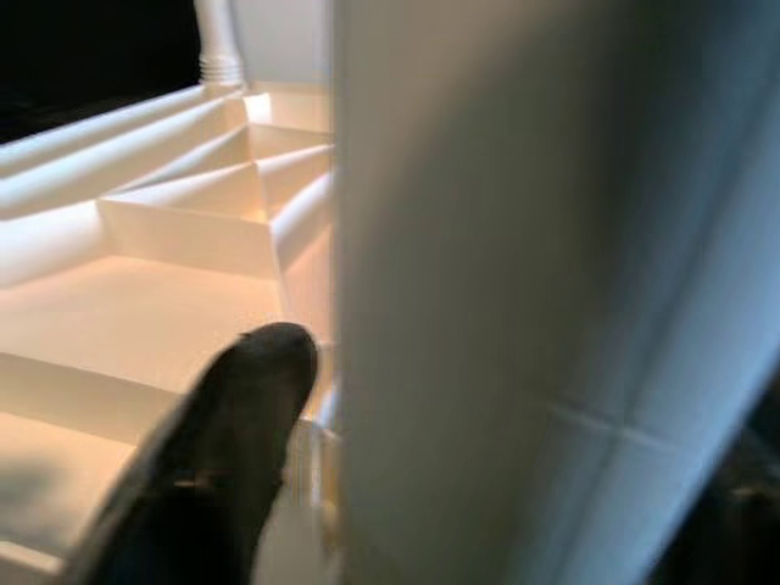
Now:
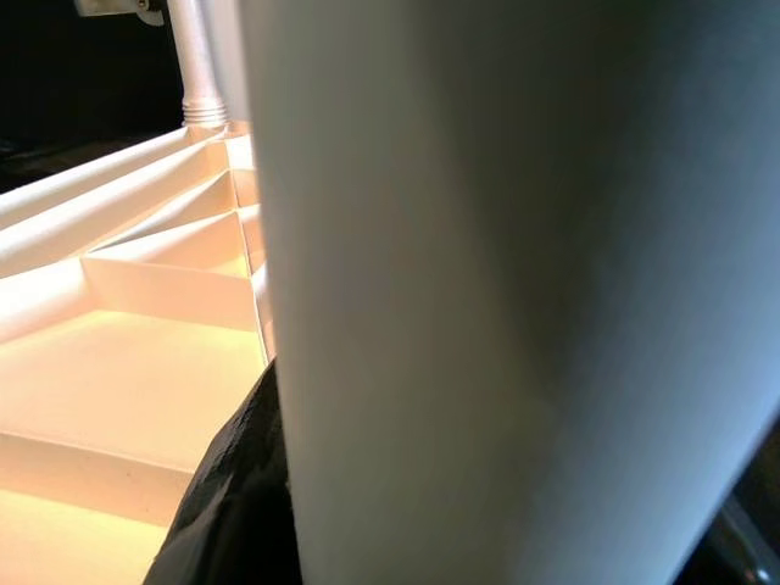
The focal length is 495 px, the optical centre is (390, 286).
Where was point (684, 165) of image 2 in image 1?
out of view
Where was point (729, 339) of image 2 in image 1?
out of view
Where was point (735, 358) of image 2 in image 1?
out of view
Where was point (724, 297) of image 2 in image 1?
out of view
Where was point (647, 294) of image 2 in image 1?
out of view
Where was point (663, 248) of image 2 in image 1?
out of view
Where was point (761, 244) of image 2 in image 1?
out of view
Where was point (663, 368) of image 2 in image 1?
out of view
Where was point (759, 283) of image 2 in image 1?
out of view
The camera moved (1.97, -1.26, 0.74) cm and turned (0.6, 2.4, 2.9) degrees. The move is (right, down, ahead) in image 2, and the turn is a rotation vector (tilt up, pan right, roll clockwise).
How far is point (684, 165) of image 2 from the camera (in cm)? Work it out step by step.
Same point in image 1: out of view, so can't triangulate
Estimated depth ≈ 4.8 cm
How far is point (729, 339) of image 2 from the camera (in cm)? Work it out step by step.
Same point in image 1: out of view, so can't triangulate
Estimated depth ≈ 5.8 cm
